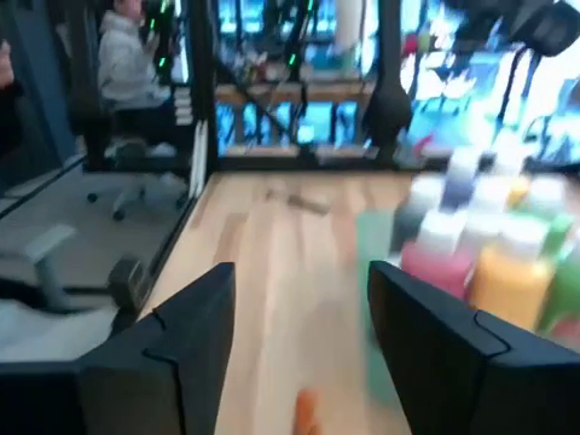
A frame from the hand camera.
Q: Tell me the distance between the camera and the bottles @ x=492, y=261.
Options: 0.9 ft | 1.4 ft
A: 0.9 ft
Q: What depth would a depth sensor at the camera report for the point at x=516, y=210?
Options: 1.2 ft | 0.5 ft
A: 1.2 ft
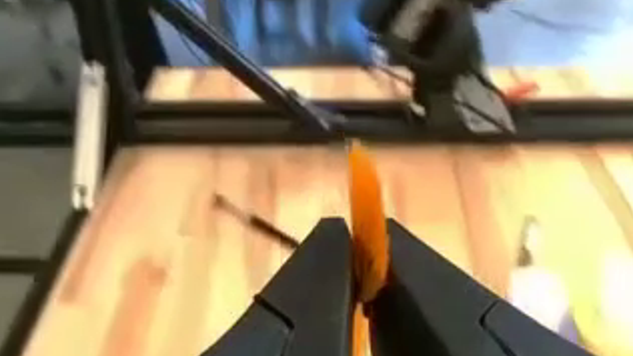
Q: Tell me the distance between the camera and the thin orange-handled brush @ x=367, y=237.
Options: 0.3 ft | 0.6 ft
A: 0.3 ft
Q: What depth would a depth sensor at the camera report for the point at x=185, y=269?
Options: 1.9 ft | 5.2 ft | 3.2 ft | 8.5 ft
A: 1.9 ft
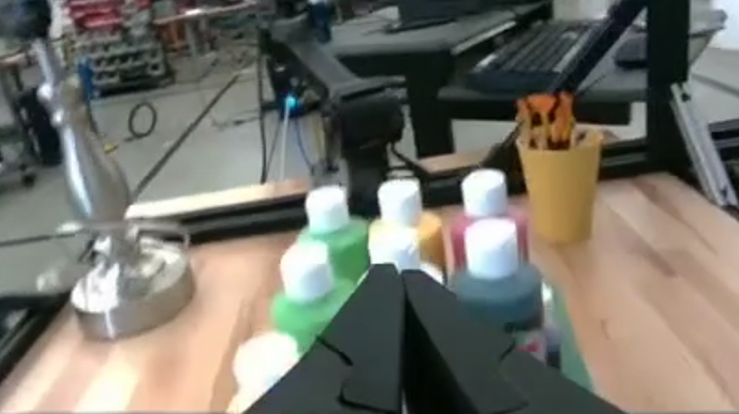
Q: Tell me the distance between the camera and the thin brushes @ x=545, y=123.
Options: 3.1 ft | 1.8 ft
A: 1.8 ft
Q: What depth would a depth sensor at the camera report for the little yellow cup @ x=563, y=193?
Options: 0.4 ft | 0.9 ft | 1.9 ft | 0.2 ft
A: 1.9 ft
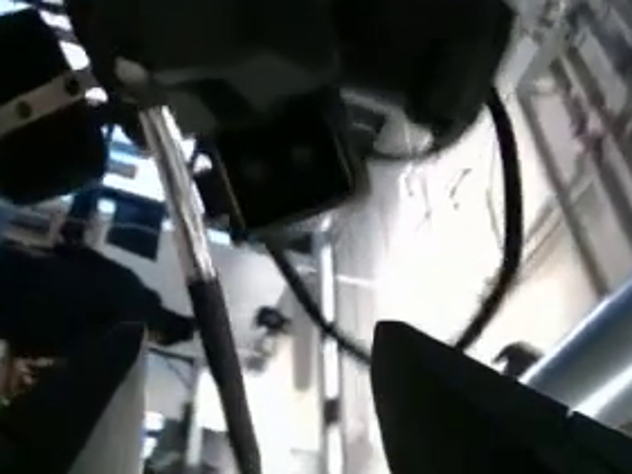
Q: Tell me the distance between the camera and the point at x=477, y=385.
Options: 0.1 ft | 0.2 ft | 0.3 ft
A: 0.3 ft
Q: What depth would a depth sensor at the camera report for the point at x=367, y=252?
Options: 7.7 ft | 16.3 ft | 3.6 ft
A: 16.3 ft
